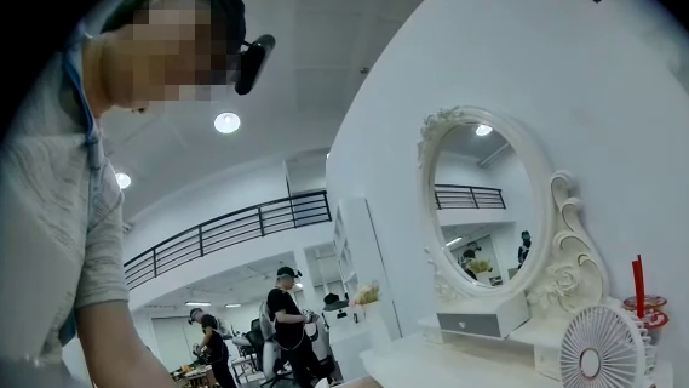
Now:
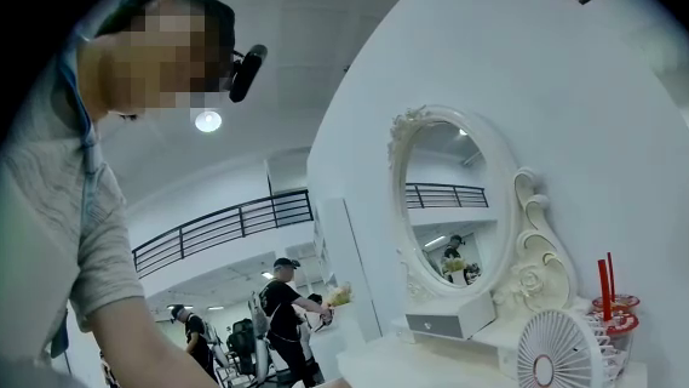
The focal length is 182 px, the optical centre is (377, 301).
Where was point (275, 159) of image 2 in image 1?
[293, 160]
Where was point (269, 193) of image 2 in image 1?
[287, 194]
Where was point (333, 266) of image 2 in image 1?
[354, 265]
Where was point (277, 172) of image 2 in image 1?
[296, 173]
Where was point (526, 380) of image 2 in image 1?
[570, 374]
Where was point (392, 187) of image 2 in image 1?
[422, 186]
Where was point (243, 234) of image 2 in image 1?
[262, 234]
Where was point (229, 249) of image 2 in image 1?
[248, 248]
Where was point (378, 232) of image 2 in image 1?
[402, 231]
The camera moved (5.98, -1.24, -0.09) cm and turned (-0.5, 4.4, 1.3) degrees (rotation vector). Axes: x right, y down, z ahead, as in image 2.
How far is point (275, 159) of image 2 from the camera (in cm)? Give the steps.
Match in image 1: (293, 160)
Lens distortion: too large to triangulate
Estimated depth ≈ 345.1 cm
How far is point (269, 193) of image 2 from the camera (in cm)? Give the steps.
Match in image 1: (287, 194)
Lens distortion: too large to triangulate
Estimated depth ≈ 340.2 cm
